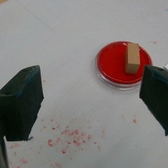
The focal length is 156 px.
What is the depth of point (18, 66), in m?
0.245
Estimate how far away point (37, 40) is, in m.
0.273
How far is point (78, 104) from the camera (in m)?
0.206
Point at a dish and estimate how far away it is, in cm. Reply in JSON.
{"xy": [113, 63], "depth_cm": 22.0}
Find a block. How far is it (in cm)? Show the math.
Location: (133, 58)
Edges: (132, 43), (132, 74)
Apparent span = 74 − 43 = 31 px
Physical span ≈ 4.1 cm
Distance from the camera = focal length × physical span / apparent span = 156 × 4.1 / 31 = 20.6 cm
